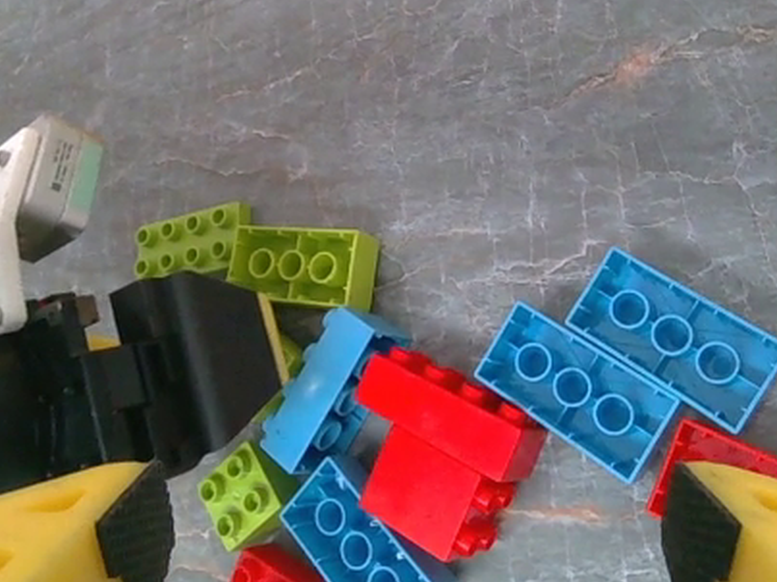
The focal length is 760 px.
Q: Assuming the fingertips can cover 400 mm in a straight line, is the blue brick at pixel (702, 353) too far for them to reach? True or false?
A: False.
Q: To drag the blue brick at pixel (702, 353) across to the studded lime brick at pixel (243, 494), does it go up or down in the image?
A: Down.
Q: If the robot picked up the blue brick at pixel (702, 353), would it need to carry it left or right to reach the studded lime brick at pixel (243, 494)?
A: Left.
